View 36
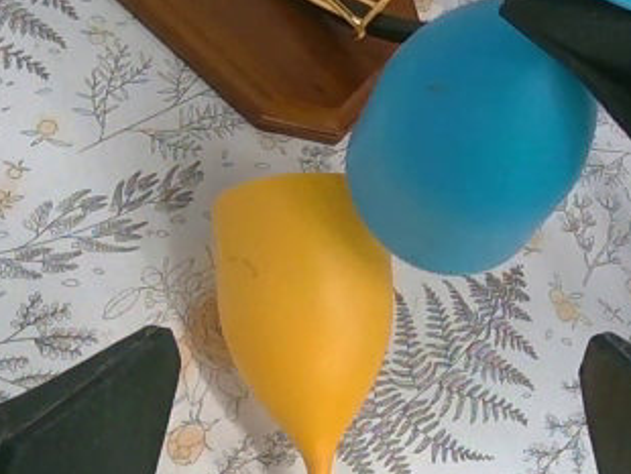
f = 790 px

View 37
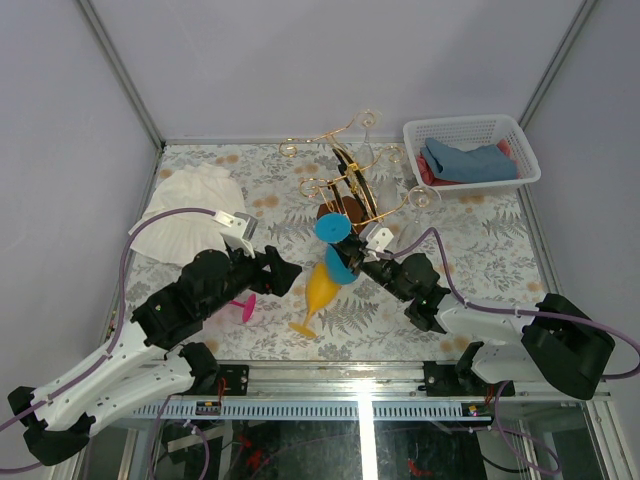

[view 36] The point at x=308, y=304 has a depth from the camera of 32 cm.
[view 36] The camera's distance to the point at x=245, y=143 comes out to 41 cm.
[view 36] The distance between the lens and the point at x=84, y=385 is 11 cm.
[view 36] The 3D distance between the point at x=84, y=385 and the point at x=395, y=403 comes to 30 cm.
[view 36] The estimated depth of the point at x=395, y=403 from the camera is 39 cm.
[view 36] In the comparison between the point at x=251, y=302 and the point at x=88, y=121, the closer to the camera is the point at x=251, y=302.
